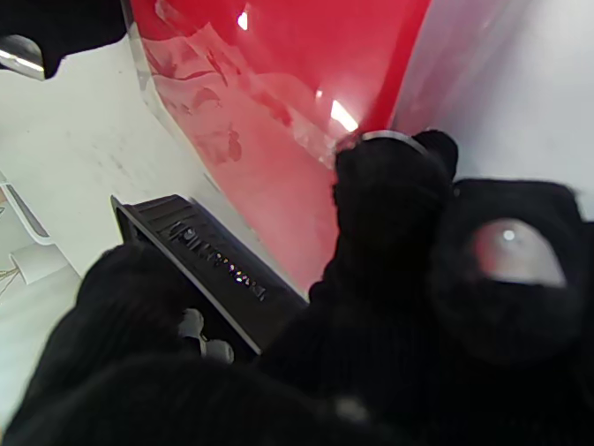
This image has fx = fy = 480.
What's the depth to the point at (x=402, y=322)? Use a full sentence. The point at (x=402, y=322) lies at roughly 3 inches from the camera.
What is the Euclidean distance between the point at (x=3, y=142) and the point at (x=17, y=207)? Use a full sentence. A straight line from the point at (x=3, y=142) to the point at (x=17, y=207) would be 12 inches long.
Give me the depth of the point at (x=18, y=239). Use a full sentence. The distance between the lens and the point at (x=18, y=239) is 37 inches.
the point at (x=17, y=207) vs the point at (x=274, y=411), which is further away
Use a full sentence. Comparing the point at (x=17, y=207) with the point at (x=274, y=411), the object at greater depth is the point at (x=17, y=207).
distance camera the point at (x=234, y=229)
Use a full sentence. Looking through the camera, the point at (x=234, y=229) is about 11 inches away.
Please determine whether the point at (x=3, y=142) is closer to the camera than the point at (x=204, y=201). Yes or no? no
